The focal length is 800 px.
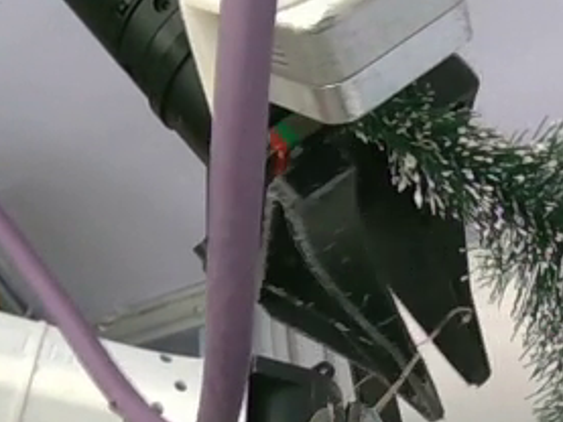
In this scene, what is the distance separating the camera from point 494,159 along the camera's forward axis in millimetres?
182

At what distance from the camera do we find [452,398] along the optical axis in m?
0.57

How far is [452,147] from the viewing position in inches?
7.64

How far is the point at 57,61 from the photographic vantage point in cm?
63.8

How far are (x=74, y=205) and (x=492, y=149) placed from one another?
0.57 m

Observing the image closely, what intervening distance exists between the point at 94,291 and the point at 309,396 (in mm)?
370

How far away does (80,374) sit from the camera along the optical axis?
0.40m

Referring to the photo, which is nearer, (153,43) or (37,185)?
(153,43)

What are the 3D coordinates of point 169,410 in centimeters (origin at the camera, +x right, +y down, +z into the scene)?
(-5.7, 10.3, 40.7)

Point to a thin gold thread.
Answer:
(397, 384)

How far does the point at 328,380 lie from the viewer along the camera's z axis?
1.543 feet

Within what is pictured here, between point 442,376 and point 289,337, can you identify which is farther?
point 289,337

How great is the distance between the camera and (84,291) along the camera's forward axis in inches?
30.00

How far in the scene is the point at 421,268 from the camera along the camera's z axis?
0.25m

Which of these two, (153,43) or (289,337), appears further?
(289,337)

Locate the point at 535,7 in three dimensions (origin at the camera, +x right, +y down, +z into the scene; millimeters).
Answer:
(203, -162, 642)

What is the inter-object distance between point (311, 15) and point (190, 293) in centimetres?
62.0
